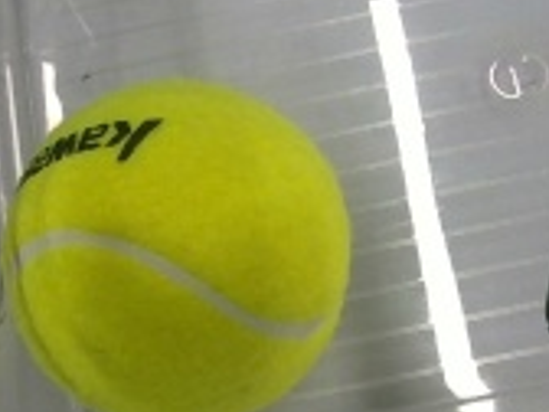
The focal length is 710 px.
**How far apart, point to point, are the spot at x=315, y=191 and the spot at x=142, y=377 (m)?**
0.043 m

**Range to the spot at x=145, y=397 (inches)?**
4.7 in

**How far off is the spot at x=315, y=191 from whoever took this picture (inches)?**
4.9 in

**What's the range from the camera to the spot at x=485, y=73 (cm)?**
19.2 cm

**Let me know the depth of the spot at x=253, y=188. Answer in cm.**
11.8 cm

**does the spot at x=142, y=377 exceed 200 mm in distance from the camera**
no

